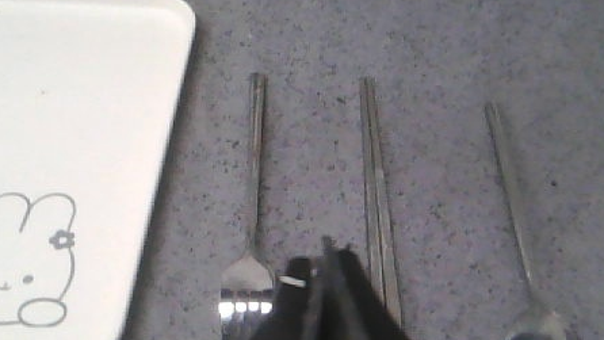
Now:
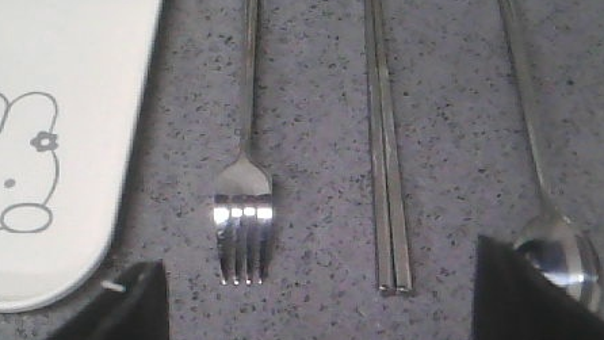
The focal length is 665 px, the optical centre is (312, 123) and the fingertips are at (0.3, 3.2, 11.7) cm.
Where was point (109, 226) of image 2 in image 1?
[120, 321]
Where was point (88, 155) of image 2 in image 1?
[103, 252]
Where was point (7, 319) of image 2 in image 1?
out of view
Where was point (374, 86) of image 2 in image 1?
[370, 186]
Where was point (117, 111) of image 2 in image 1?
[130, 211]
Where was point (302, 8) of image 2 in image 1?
[304, 115]
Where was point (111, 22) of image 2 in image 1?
[128, 129]
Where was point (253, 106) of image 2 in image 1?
[258, 205]
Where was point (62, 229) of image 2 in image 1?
[76, 323]
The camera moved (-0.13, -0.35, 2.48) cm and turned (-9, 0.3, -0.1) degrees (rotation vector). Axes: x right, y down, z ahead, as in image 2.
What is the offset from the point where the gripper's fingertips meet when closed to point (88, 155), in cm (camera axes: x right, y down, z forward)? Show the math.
Match in image 1: (103, 252)
Lens distortion: small
Without the rotation = (103, 252) rotated by (9, -0.3, 0.1) degrees = (103, 146)
Shift in x = 103 - 88 = 15 px
Pixels from centre = 103 - 312 = -209 px
Depth = (focal length * move right - pixels from centre * move ahead) / shift = (665 * (-0.13) - (-209) * 2.48) / 15 = (-86.45 - (-518.32)) / 15 = 431.87 / 15 = 28.8 cm
Right of the camera = (x - centre x) * depth / focal length = (88 - 312) * 28.8 / 665 = -9.7 cm
Down from the camera = (y - centre y) * depth / focal length = (155 - 123) * 28.8 / 665 = 1.4 cm
From the fingertips = (right, down, depth) - fingertips = (-9.7, 1.4, 28.8) - (0.3, 3.2, 11.7) = (-10.0, -1.8, 17.1) cm
Between the fingers? no
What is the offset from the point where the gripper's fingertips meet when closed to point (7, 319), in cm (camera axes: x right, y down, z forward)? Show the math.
Match in image 1: out of view, so can't triangulate
Depth: about 25.7 cm
Right of the camera = (x - centre x) * depth / focal length = (7 - 312) * 25.7 / 665 = -11.8 cm
Down from the camera = (y - centre y) * depth / focal length = (319 - 123) * 25.7 / 665 = 7.6 cm
From the fingertips = (right, down, depth) - fingertips = (-11.8, 7.6, 25.7) - (0.3, 3.2, 11.7) = (-12.1, 4.4, 14.0) cm
Between the fingers? no
